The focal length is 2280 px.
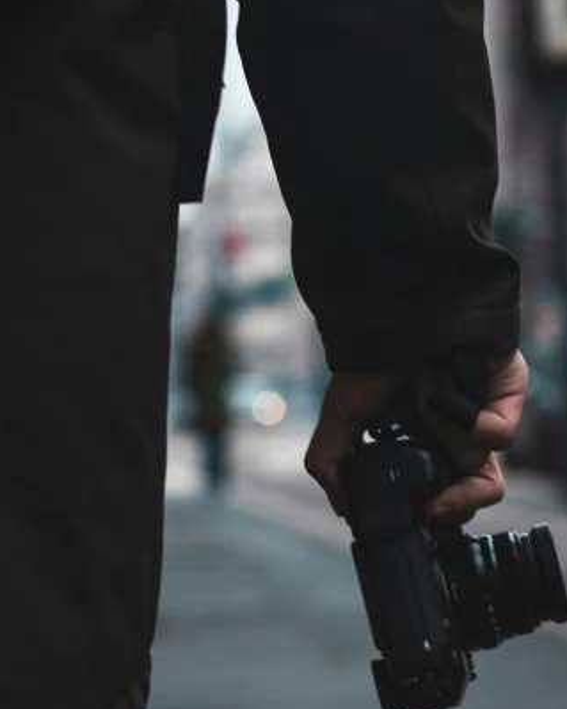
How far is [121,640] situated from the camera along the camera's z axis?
1.46m

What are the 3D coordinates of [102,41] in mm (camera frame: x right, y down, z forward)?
(-116, -201, 1473)

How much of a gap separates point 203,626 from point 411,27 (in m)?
7.47

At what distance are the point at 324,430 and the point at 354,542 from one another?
9 cm

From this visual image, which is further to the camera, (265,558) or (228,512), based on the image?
(228,512)

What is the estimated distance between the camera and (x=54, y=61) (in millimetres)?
1450

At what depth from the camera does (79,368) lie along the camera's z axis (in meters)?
1.44

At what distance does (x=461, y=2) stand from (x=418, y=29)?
0.05 meters

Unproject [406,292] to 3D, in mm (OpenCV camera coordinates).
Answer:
(89, -45, 1656)

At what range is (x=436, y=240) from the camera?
5.46 ft

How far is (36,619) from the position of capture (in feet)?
4.61

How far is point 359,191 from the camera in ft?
5.43

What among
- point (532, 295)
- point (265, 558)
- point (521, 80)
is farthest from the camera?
point (532, 295)

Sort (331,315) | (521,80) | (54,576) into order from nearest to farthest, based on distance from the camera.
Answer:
(54,576) < (331,315) < (521,80)

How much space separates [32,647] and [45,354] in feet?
0.60

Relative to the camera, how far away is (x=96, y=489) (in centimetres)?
145

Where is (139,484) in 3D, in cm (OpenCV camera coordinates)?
(-9, 8, 148)

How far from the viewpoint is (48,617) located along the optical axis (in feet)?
4.63

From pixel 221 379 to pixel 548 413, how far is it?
3889mm

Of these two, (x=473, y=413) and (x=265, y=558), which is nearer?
(x=473, y=413)

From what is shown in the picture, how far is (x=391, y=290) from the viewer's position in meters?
1.65

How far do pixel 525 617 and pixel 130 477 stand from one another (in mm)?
427

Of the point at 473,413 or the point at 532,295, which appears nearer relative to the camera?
the point at 473,413
